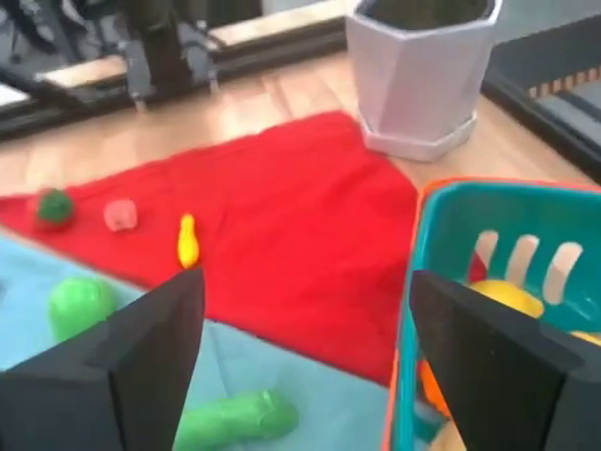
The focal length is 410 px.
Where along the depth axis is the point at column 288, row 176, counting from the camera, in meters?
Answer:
0.439m
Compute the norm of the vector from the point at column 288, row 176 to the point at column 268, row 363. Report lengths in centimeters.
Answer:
20.8cm
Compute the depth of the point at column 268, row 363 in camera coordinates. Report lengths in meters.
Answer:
0.303m
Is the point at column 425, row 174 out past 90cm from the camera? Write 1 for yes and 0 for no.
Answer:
0
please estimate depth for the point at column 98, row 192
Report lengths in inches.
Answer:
17.6in
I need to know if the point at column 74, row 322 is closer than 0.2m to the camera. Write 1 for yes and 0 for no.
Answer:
0
